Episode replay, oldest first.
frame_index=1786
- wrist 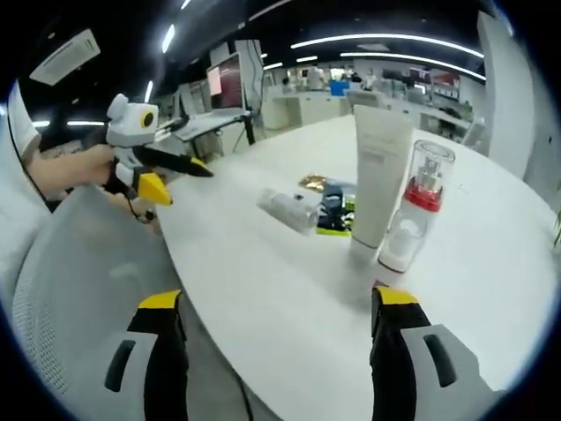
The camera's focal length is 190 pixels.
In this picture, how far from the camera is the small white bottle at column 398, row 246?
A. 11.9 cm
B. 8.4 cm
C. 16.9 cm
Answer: A.
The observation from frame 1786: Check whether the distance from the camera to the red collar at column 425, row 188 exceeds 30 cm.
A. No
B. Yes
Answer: A.
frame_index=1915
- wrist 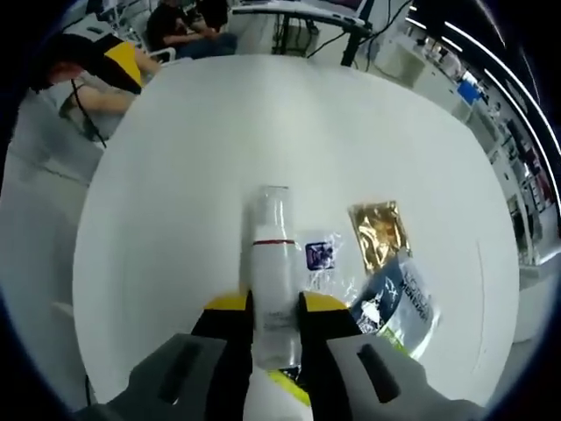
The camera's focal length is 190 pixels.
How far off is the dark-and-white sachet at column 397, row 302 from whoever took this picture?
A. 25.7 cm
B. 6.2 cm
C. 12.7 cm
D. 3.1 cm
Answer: C.
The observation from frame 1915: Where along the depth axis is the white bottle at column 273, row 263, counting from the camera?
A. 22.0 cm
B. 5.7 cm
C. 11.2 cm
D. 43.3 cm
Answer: C.
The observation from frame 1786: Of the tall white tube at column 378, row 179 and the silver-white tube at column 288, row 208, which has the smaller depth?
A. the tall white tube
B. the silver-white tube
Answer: A.
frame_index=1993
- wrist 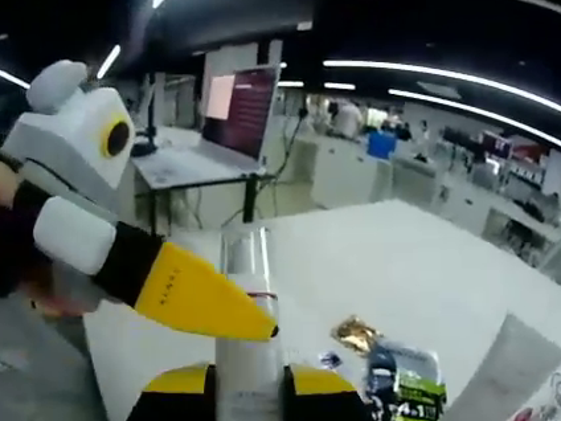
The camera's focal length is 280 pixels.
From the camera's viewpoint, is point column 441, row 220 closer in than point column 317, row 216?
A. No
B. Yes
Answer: A.
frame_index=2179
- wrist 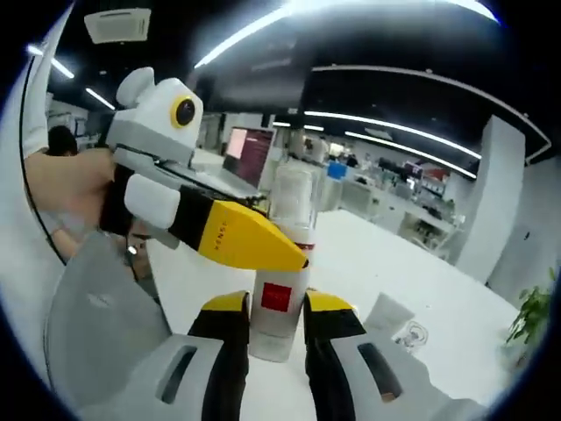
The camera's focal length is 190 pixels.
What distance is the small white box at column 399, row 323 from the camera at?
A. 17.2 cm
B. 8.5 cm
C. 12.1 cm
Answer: A.
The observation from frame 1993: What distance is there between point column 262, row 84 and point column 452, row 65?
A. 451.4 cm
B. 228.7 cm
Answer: A.
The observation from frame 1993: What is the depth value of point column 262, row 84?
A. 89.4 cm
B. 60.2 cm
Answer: B.
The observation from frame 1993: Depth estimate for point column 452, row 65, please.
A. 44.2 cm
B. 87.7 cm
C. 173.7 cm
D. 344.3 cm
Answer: D.
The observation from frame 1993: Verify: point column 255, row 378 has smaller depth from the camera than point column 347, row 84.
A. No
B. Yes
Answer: B.
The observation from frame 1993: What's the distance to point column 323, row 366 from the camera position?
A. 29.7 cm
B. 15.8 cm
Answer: A.
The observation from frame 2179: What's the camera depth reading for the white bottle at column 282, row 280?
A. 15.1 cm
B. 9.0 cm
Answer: B.
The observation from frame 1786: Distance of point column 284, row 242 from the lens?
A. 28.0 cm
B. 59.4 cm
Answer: A.
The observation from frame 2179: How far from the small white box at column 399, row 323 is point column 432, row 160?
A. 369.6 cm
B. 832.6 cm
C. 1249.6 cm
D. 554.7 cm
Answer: D.
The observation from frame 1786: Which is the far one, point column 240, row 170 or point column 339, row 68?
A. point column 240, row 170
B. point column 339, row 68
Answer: B.
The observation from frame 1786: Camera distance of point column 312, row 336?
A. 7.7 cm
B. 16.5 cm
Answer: B.
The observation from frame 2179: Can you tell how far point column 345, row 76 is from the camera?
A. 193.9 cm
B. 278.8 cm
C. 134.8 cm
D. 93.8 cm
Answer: B.
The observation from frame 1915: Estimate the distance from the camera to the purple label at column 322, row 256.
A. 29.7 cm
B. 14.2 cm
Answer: B.
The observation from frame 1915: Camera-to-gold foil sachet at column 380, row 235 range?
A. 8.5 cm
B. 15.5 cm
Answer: B.
